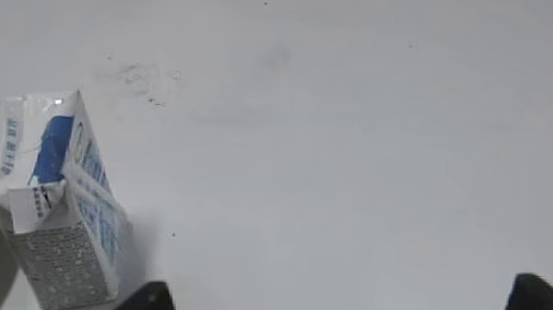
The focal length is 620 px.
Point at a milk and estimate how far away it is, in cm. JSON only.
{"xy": [53, 211], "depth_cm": 29.0}
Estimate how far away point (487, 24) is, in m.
0.56
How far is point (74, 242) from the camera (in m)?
0.31
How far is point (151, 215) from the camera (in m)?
0.40
